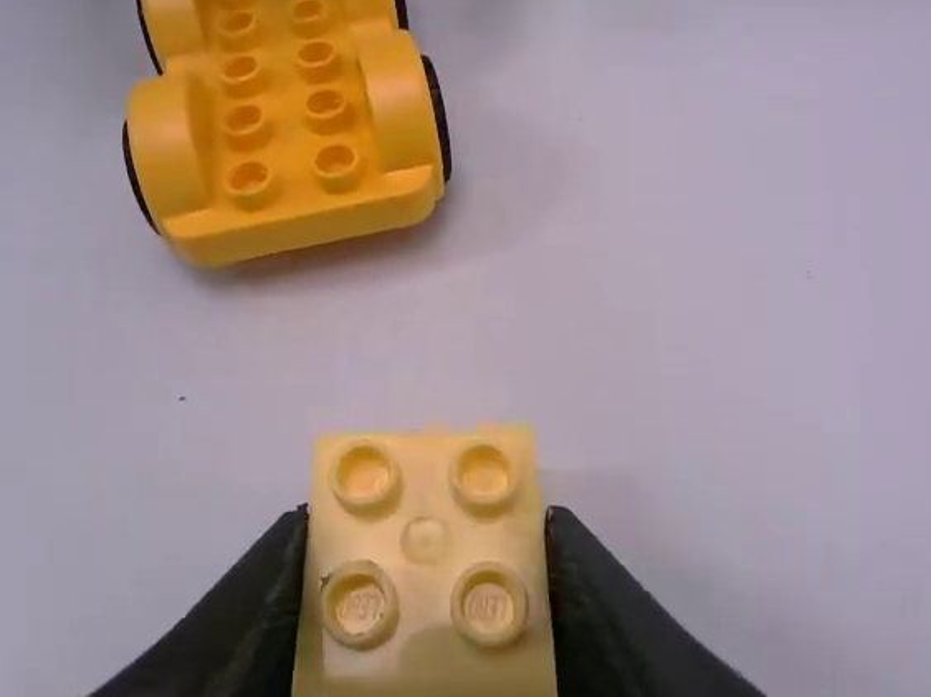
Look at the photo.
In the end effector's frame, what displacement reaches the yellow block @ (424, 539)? 1 mm to the left, 7 mm up and 6 mm back to get there.
